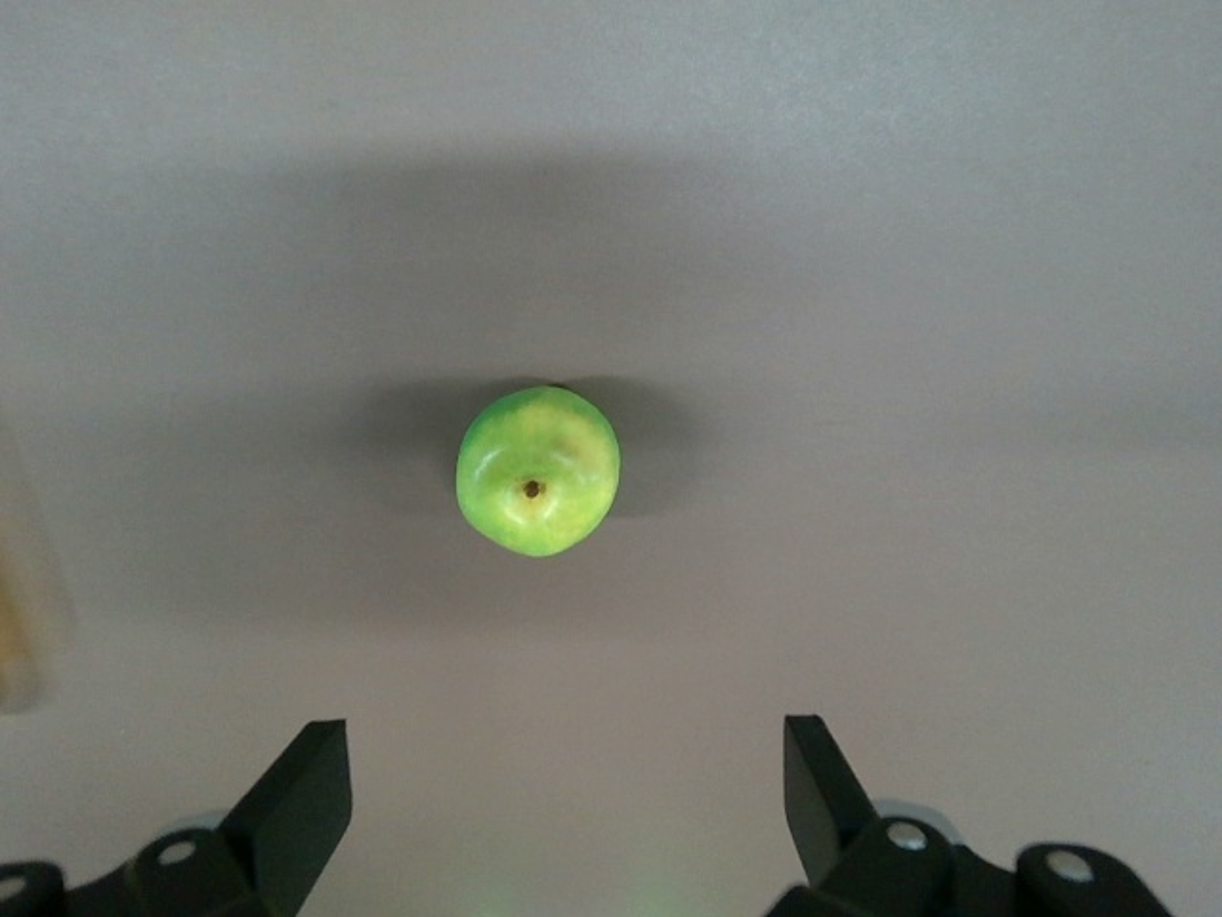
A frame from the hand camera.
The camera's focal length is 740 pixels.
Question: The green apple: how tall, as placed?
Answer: It's 6.6 cm tall.

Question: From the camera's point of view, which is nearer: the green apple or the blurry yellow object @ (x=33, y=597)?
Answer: The green apple, it seems.

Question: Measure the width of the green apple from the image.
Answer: About 8.0 cm.

